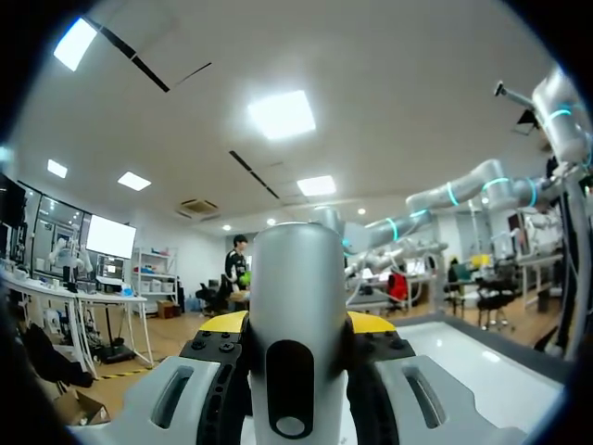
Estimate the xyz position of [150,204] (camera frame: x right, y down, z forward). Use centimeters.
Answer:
(-353.6, -57.8, 360.0)

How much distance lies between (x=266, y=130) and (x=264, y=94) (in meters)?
0.447

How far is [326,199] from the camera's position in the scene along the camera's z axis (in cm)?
409.0

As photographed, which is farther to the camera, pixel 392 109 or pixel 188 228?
pixel 188 228

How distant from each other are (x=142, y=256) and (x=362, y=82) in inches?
204.79

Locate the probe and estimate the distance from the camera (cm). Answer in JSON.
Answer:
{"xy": [297, 314], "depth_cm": 7.7}

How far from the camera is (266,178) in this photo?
126.15 inches

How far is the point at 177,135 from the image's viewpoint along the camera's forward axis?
6.270ft

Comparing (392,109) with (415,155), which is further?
(415,155)

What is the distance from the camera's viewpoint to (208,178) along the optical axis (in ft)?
9.810

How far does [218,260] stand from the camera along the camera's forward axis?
5.623 metres

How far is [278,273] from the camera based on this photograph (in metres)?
0.083

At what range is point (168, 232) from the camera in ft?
14.093

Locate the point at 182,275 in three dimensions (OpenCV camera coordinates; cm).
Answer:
(-315.0, 124.1, 441.6)

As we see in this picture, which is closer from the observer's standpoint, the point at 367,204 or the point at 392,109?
the point at 392,109

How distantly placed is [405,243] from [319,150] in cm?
172.2

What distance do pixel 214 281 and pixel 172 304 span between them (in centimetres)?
177.2

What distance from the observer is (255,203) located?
413.0cm
